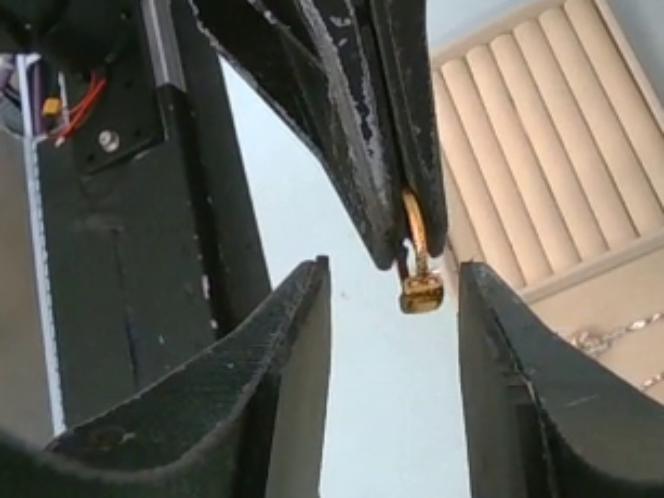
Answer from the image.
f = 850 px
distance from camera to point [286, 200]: 52cm.
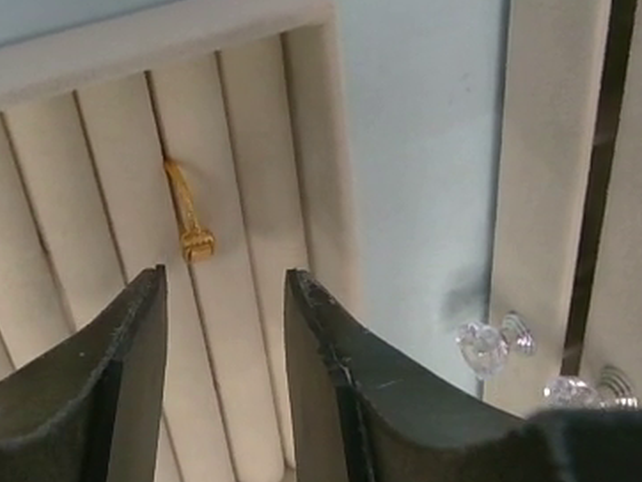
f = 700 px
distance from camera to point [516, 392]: 24cm.
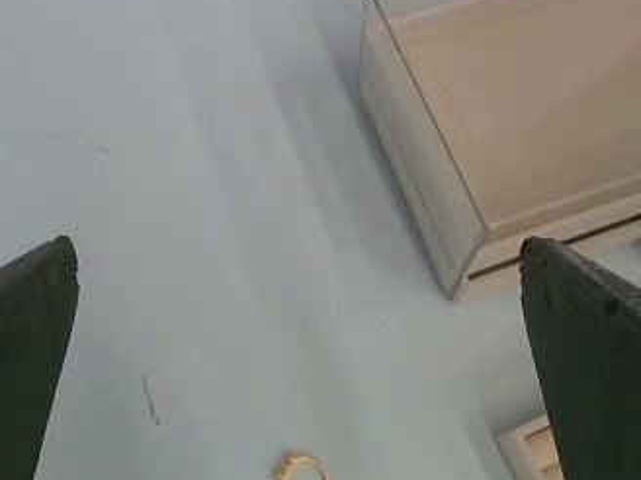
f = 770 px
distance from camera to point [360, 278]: 41cm.
